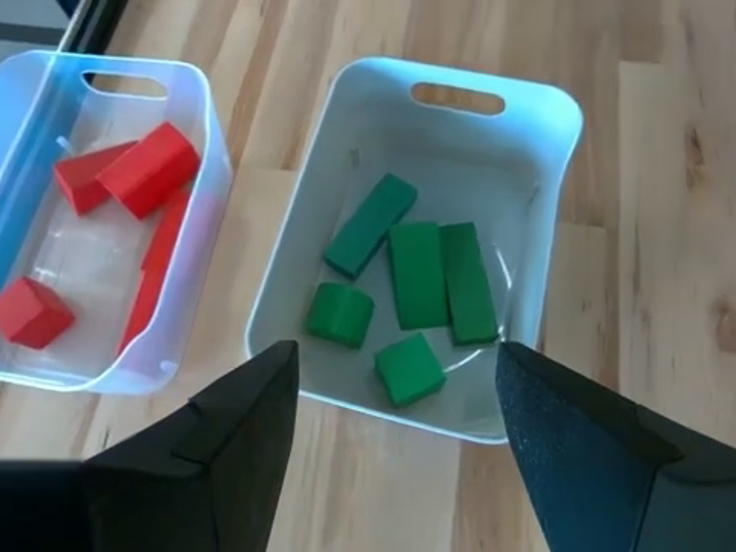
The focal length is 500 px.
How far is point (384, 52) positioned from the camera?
0.394 m

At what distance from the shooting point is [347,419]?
29.6 cm

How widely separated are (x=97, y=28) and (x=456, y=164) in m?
0.312

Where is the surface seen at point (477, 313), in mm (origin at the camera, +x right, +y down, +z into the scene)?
(66, 23, 300)

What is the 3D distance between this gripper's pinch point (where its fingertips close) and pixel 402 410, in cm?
19.4

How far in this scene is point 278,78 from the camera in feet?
1.281

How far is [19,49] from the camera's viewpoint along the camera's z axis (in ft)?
5.131

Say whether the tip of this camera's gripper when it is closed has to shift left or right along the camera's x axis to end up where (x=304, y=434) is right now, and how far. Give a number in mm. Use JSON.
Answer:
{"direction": "left", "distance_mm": 46}

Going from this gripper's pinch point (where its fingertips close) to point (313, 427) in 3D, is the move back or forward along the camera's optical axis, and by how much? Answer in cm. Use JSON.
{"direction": "forward", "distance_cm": 18.5}

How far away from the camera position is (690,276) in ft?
1.042

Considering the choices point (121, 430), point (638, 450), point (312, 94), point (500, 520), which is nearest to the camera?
point (638, 450)

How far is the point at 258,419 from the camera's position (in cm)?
7.4

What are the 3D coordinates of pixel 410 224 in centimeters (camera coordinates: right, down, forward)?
(2.6, -3.2, 31.2)

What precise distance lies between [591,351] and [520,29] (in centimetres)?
25.9

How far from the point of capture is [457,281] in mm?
308

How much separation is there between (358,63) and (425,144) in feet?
0.265

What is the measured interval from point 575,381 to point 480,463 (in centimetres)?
21.9

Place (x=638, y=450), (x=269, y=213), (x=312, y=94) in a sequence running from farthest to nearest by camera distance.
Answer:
(x=312, y=94), (x=269, y=213), (x=638, y=450)

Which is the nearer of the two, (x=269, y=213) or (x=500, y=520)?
(x=500, y=520)

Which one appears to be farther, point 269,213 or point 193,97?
point 269,213

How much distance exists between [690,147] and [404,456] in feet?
0.954

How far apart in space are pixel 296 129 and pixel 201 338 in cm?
16.8

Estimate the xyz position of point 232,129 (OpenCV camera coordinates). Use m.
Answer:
(-0.103, -0.111, 0.375)

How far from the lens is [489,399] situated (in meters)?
0.294

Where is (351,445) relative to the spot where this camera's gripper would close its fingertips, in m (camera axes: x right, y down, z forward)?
(-0.018, 0.079, 0.181)

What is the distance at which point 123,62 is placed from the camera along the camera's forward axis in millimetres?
301

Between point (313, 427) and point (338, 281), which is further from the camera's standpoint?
point (338, 281)
